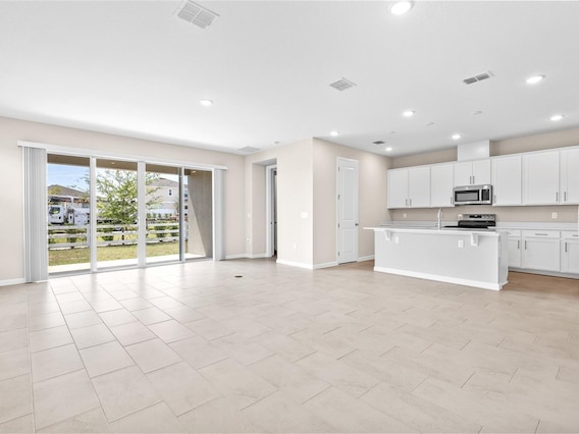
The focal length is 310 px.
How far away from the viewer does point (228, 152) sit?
8111 mm

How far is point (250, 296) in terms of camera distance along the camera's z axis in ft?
14.5

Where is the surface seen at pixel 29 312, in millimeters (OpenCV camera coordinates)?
(-3195, 1168, 3736)

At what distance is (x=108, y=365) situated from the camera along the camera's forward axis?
243cm

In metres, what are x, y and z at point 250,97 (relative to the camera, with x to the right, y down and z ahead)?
(-0.55, -1.69, 4.33)

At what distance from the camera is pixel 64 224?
5.92m

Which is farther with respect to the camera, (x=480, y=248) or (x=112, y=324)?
(x=480, y=248)

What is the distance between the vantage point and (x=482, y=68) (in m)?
3.50

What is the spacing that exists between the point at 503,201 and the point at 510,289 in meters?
2.56

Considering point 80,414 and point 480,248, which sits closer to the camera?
point 80,414

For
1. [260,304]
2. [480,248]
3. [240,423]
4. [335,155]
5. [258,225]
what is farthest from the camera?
[258,225]

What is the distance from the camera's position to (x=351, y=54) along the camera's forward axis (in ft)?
10.4

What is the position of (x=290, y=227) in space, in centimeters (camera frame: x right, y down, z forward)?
(1, 25, 719)

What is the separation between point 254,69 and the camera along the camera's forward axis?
349cm

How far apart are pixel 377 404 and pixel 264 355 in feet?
3.34

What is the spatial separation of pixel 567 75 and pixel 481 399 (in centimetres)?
388

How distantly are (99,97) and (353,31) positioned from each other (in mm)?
3549

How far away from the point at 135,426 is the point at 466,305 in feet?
12.8

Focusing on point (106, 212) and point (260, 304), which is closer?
point (260, 304)

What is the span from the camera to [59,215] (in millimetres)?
5866

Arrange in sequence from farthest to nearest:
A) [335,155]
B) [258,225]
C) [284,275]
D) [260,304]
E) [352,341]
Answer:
[258,225], [335,155], [284,275], [260,304], [352,341]

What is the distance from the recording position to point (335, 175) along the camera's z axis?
718 cm

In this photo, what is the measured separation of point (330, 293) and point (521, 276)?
13.2ft
